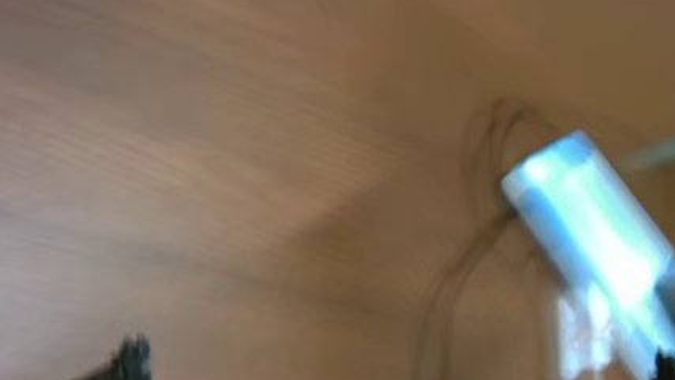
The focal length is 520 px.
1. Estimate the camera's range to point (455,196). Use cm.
Approx. 55.6 cm
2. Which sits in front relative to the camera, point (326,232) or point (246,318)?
Point (246,318)
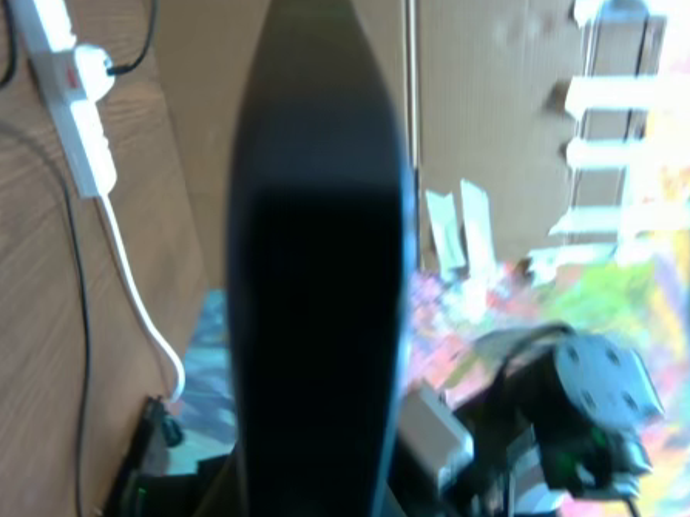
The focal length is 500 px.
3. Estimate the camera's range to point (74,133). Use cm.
Approx. 49.4 cm
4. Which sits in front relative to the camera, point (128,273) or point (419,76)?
Point (128,273)
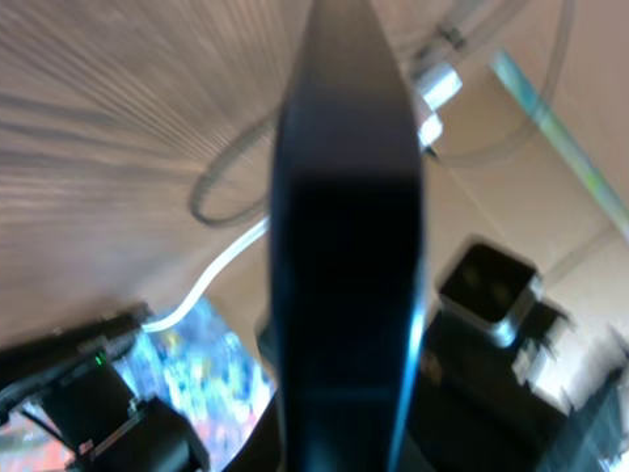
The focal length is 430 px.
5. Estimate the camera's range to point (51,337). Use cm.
Approx. 37.2 cm
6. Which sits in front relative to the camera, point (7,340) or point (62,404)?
Point (7,340)
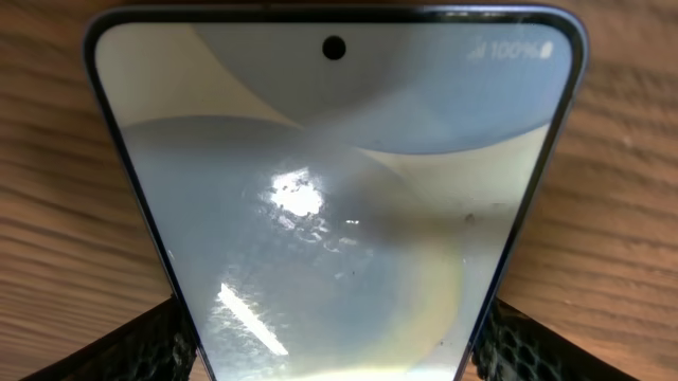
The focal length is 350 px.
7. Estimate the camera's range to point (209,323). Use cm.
Approx. 9.1 cm
